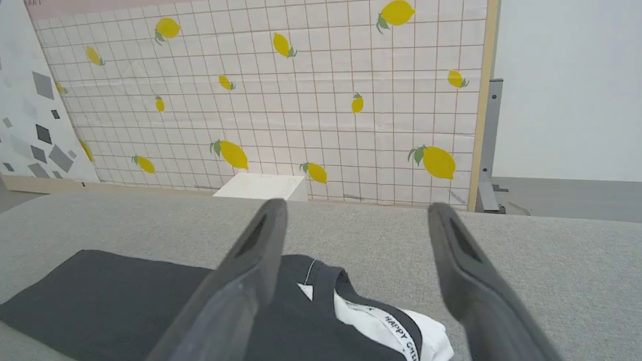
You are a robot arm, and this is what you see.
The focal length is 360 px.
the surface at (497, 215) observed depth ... 41.0 cm.
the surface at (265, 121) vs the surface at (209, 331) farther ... The surface at (265, 121).
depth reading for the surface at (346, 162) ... 96.9 cm.
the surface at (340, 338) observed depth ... 24.9 cm.
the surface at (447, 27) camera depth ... 74.1 cm.
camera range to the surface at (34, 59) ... 112.2 cm.
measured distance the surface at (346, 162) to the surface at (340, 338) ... 73.9 cm.
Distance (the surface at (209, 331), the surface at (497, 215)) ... 40.9 cm.
